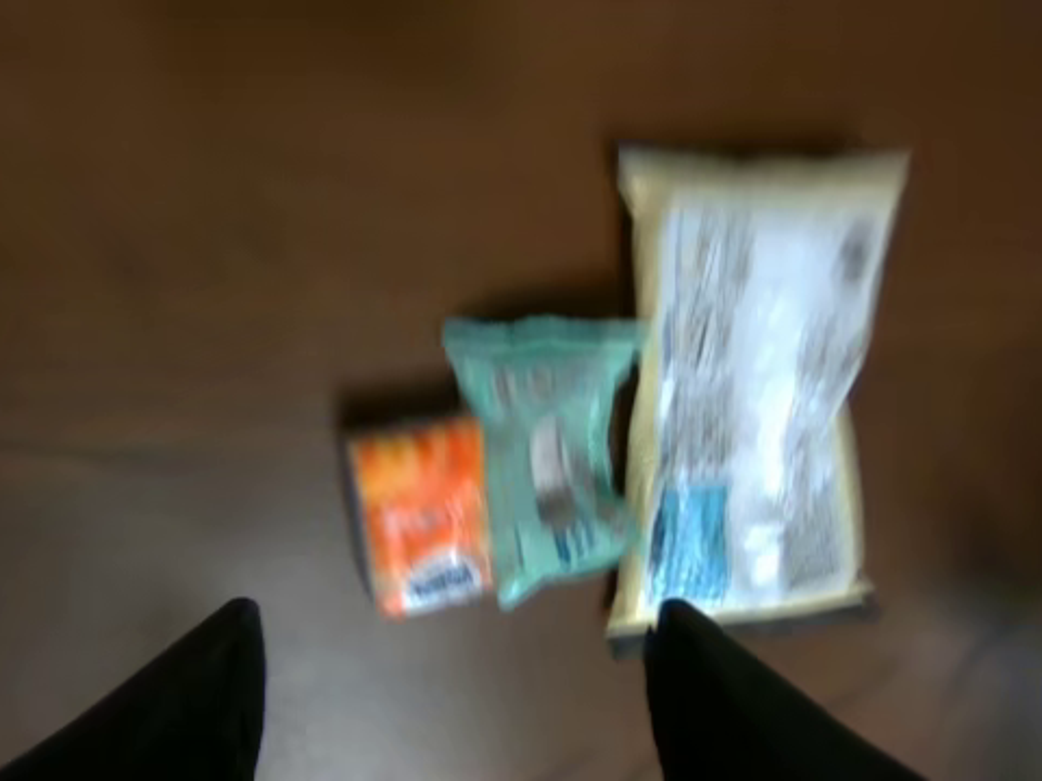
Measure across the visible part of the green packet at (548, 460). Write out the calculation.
Physical size ≈ 11.0 cm
Endpoints: (541, 317), (554, 579)
Apparent size = √((554 − 541)² + (579 − 317)²) = 262 px
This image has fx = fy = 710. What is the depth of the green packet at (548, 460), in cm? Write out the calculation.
Distance from the camera = focal length × physical size / apparent size = 710 × 11.0 / 262 = 29.8 cm
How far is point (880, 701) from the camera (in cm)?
41.2
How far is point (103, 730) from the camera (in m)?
0.061
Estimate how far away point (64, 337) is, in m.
0.258
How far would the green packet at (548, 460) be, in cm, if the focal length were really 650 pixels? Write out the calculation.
Distance from the camera = focal length × physical size / apparent size = 650 × 11.0 / 262 = 27.3 cm
